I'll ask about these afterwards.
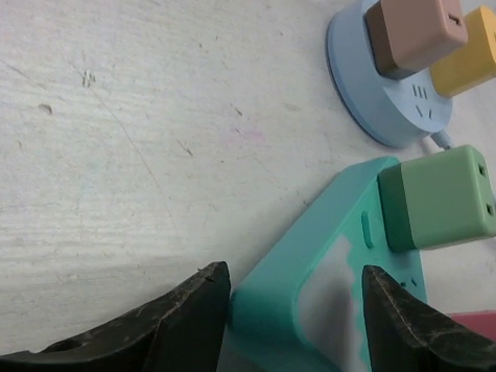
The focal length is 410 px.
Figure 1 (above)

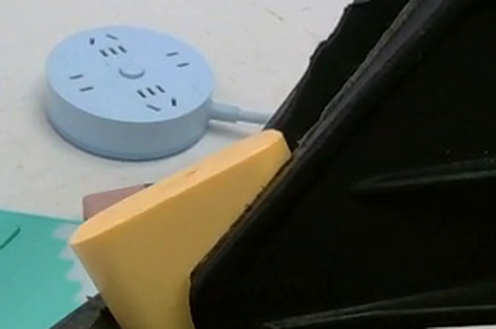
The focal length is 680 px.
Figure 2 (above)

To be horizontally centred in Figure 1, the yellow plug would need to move left.
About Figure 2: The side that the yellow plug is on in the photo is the left.
